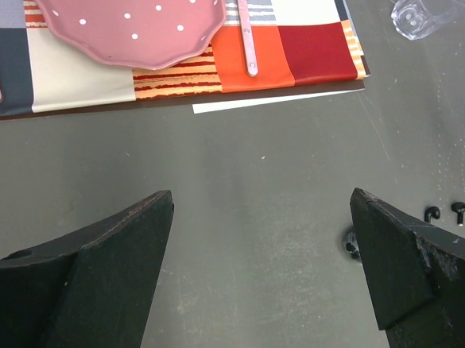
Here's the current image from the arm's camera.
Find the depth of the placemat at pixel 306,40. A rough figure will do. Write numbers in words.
forty centimetres
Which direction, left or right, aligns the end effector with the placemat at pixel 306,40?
right
